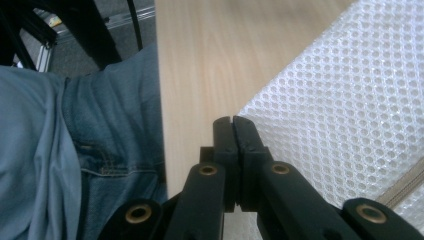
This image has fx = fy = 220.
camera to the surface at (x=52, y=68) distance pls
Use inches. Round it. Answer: 58 inches
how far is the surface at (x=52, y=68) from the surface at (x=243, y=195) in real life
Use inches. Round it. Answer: 71 inches
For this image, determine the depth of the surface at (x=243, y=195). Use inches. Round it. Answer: 3 inches
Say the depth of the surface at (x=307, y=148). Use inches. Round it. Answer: 5 inches
